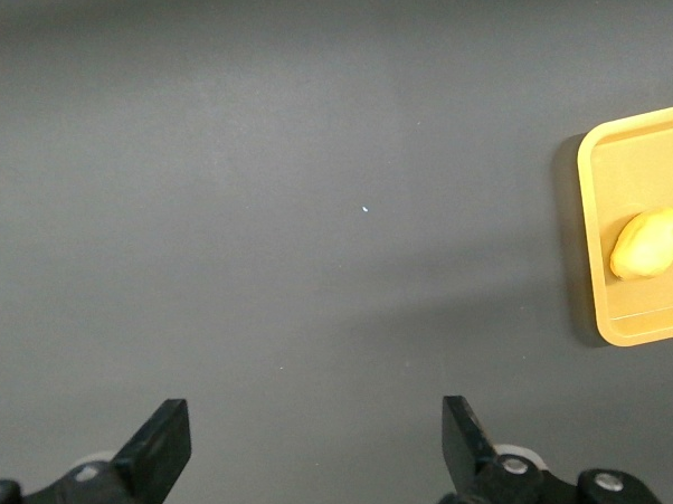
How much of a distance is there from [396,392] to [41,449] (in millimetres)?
478

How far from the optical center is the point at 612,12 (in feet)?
1.54

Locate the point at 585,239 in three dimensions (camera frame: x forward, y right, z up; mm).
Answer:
(513, 299, 15)

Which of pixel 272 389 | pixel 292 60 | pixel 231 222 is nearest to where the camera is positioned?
pixel 292 60

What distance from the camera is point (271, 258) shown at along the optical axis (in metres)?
0.52

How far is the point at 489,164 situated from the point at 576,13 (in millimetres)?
184

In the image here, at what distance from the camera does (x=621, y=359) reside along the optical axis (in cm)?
53.8

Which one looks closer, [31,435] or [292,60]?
[292,60]

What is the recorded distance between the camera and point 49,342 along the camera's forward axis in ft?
1.80

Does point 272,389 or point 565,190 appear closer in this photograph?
point 565,190

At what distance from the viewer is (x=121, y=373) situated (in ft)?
1.81

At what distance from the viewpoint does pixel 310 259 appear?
524mm

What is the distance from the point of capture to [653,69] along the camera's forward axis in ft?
1.57

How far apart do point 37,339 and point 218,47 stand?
423 mm

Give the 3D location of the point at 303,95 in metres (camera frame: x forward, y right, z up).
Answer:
(0.492, -0.037, 0.176)

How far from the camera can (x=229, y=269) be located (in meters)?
0.53

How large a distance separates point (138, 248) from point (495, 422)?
19.82 inches

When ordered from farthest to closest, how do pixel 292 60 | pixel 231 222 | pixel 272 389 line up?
pixel 272 389 > pixel 231 222 > pixel 292 60

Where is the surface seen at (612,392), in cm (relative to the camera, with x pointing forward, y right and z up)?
(54.6, 35.7, -18.3)

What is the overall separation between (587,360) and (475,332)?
0.15 m

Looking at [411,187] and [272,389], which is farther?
[272,389]

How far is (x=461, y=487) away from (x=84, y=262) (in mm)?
536

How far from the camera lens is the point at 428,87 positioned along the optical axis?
488 millimetres
